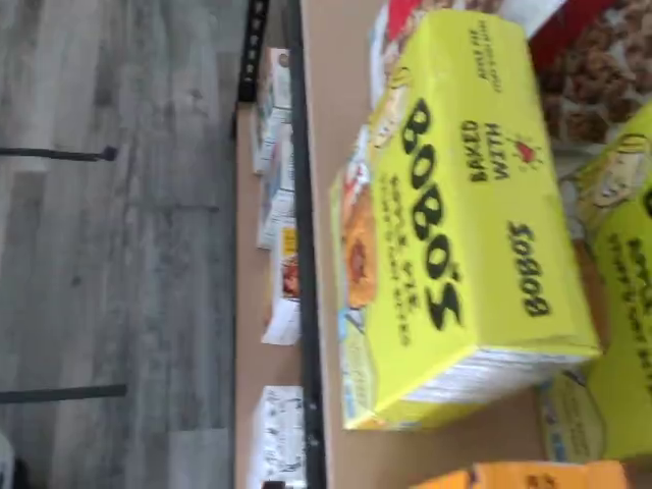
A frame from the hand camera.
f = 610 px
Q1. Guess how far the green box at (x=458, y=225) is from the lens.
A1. ~22.4 centimeters

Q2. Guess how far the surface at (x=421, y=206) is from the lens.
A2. ~25.2 centimeters

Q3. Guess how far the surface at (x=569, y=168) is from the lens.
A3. ~36.7 centimeters

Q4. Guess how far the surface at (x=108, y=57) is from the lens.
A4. ~133.8 centimeters

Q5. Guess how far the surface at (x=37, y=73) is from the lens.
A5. ~128.5 centimeters

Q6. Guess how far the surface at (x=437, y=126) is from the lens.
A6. ~24.8 centimeters

